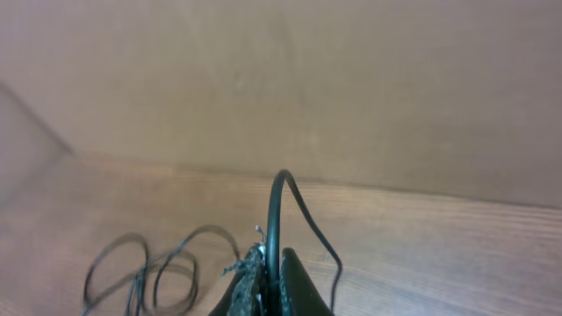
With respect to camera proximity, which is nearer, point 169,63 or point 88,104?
point 169,63

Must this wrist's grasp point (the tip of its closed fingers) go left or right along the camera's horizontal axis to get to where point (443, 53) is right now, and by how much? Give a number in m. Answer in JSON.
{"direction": "right", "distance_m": 0.178}

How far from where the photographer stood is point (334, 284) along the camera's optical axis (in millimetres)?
412

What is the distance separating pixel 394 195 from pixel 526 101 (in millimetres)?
227

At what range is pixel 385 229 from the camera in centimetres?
44.8

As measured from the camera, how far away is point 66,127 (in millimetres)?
791

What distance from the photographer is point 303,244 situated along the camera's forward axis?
471 mm

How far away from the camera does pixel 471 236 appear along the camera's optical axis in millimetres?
402

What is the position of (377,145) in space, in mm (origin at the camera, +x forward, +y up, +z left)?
(434, 17, -150)

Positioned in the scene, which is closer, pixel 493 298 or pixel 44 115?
pixel 493 298

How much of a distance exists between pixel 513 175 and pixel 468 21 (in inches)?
9.38

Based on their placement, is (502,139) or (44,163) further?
(44,163)

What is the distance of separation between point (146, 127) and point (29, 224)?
0.436 m

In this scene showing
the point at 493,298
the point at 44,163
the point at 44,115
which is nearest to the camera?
the point at 493,298

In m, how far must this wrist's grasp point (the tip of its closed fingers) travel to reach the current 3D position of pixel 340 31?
0.302

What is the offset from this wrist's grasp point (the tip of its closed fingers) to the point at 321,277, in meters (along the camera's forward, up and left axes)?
(0.330, -0.147, -0.065)

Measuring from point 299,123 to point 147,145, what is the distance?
421mm

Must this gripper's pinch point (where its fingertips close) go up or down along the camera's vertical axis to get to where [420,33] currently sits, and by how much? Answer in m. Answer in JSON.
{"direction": "up", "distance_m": 0.165}

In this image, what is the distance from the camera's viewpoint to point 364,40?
0.325 meters

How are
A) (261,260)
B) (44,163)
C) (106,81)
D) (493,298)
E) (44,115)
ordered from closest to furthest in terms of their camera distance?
(261,260) < (493,298) < (106,81) < (44,115) < (44,163)

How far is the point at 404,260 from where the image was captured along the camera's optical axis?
407mm

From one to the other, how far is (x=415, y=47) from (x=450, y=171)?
20.7cm

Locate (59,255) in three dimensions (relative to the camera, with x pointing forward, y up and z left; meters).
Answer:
(0.619, -0.218, 0.481)

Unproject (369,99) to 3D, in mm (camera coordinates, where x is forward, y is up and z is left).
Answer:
(381, 76, -122)

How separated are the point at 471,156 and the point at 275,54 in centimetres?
30.2

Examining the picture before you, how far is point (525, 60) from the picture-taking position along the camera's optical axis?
0.928ft

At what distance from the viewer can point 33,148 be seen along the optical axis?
2.843 ft
